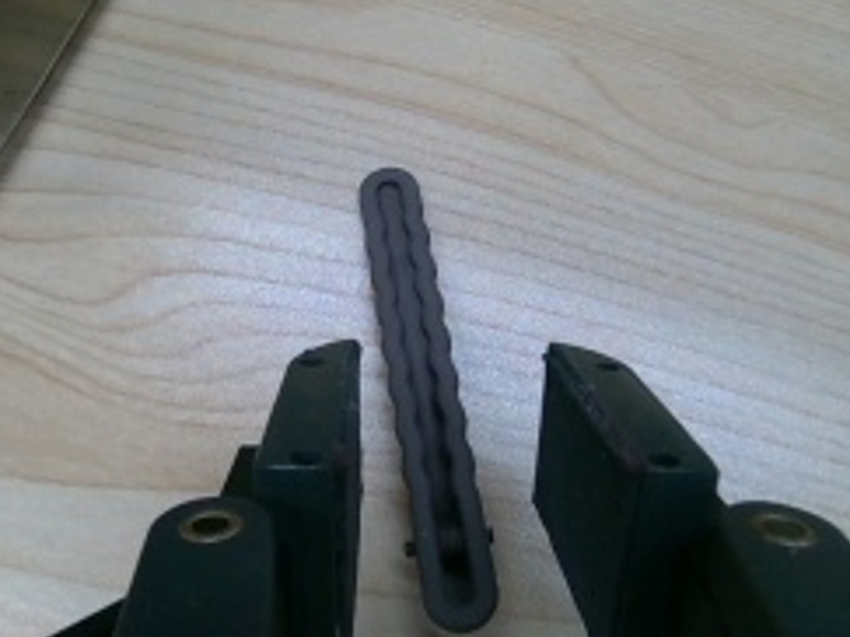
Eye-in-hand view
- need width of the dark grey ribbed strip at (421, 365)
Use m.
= 0.011
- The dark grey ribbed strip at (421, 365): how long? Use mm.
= 81
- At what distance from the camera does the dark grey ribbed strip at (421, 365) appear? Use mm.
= 123
